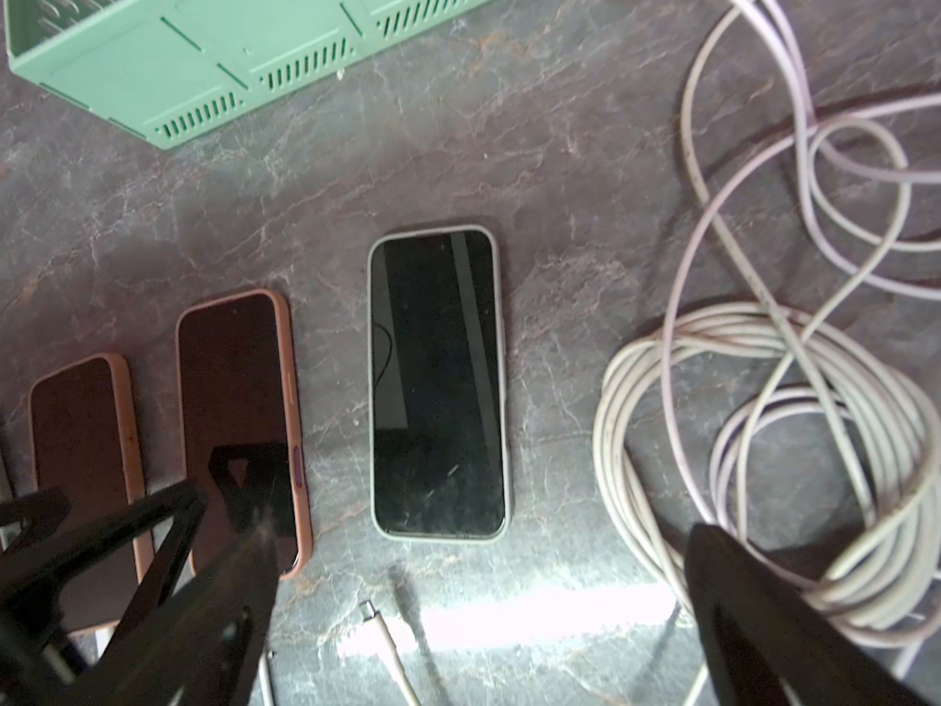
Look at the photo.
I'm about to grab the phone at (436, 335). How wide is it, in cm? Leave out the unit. 7.6
